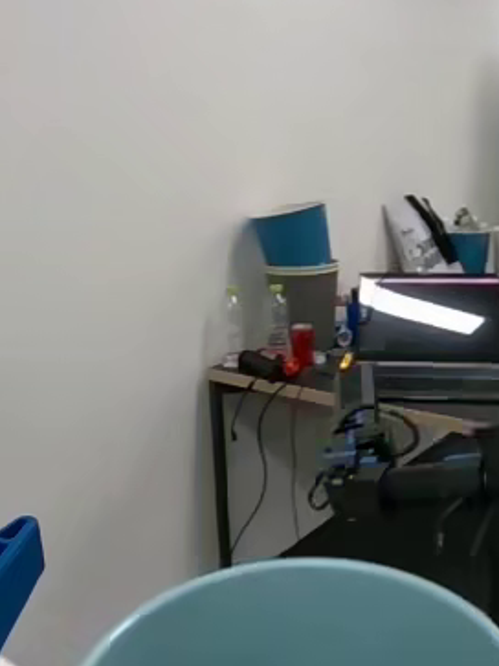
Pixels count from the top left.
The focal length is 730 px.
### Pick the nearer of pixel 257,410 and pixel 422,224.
pixel 257,410

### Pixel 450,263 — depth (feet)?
8.2 feet

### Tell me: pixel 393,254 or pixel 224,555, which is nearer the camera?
pixel 224,555

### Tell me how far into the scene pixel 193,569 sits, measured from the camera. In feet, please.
6.3 feet

